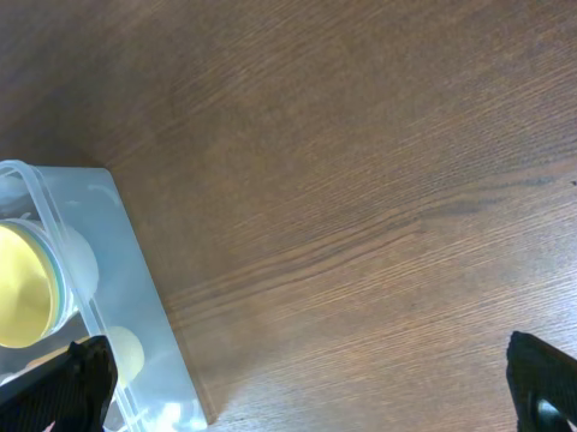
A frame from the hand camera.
Need the camera-distance difference: pixel column 430, row 81 minus pixel column 100, row 351. -> 19.6 centimeters
Need the camera-distance difference: pixel column 213, row 329 minus pixel column 467, row 364. -> 7.2 centimeters
distance camera pixel column 274, row 257 -> 35.2 centimeters
How far is pixel column 369, row 367 from me, looking through this camera? -> 34.2 centimeters
Tell me how far into the scene pixel column 63, row 207 sits, measured from the camera. -> 31.7 centimeters
